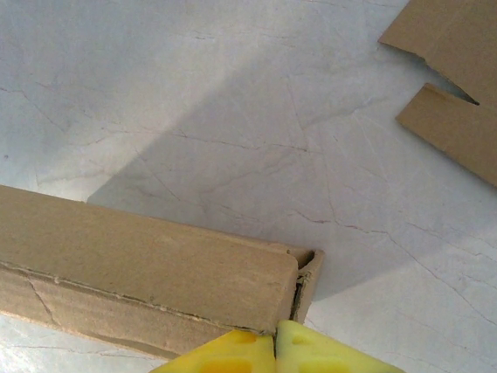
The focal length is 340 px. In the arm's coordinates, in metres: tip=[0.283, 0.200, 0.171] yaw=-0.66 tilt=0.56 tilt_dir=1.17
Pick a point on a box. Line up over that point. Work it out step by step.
Box: pixel (153, 286)
Where the gripper would land: (308, 277)
Gap right in the image ≈ -0.034 m
Gap up in the image ≈ 0.014 m (as if seen from straight overhead; perspective puts the point's pixel below the landing spot)
Image right, in the arm's axes = (cos(yaw), sin(yaw)) = (cos(-0.66), sin(-0.66)) = (0.790, -0.613)
Image up, in the arm's axes = (-sin(yaw), cos(yaw)) = (0.613, 0.790)
Move = gap right · image right + gap up · image up = -0.034 · (0.790, -0.613) + 0.014 · (0.613, 0.790) = (-0.018, 0.032) m
Goal = tip + move = (0.283, 0.200) + (-0.018, 0.032) = (0.265, 0.232) m
Length of the move = √((-0.018)² + 0.032²) = 0.037 m
Lined up before the move (within 0.02 m)? 0.037 ≥ 0.02, so no
